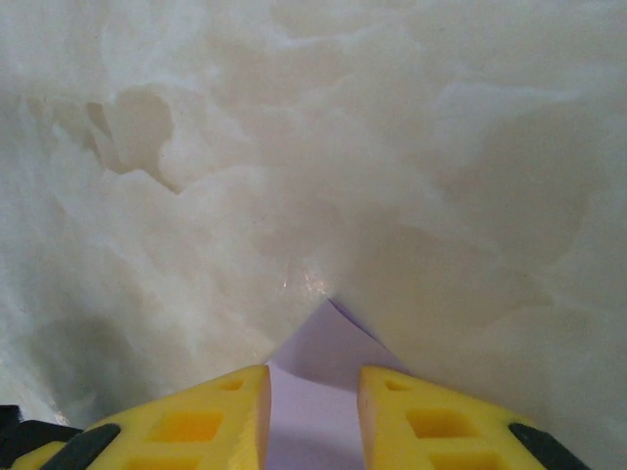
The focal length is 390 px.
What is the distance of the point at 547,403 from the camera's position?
2.89 inches

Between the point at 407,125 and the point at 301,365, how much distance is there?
66mm

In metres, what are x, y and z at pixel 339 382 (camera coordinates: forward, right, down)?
(0.098, 0.007, 0.036)

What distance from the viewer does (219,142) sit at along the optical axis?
0.10 metres

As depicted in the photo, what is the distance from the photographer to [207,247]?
11.0 cm

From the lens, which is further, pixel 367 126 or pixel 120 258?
pixel 120 258

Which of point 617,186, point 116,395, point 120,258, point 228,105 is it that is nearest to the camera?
point 617,186

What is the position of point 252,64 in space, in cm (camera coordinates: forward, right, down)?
(8.8, -1.4, -4.0)

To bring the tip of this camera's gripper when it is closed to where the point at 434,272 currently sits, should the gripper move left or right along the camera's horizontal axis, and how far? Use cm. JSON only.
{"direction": "right", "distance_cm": 2.4}

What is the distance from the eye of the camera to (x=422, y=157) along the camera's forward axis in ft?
0.24

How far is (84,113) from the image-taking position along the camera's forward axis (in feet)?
0.41

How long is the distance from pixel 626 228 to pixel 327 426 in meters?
0.08

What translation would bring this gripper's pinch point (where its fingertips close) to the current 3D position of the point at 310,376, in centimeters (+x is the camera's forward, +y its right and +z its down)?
(0.9, -0.2, 0.1)

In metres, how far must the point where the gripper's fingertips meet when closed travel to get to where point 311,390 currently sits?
0.01

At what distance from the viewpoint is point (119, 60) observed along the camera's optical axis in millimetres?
110

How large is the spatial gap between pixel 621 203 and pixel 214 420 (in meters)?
0.08

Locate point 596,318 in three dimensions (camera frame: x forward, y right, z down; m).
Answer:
(0.066, 0.049, 0.014)

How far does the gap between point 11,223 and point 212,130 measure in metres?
0.13

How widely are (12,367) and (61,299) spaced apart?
8.9 cm

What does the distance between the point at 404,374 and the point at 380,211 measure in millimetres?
36

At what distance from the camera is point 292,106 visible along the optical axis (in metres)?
0.09

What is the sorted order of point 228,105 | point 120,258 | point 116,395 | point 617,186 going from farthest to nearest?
1. point 116,395
2. point 120,258
3. point 228,105
4. point 617,186

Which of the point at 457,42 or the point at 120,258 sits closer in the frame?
the point at 457,42

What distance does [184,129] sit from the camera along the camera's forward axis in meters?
0.10

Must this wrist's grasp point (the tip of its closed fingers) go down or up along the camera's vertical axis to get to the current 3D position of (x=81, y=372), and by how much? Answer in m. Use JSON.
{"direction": "down", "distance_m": 0.024}

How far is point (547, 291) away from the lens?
6.9 centimetres

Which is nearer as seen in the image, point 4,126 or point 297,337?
point 297,337
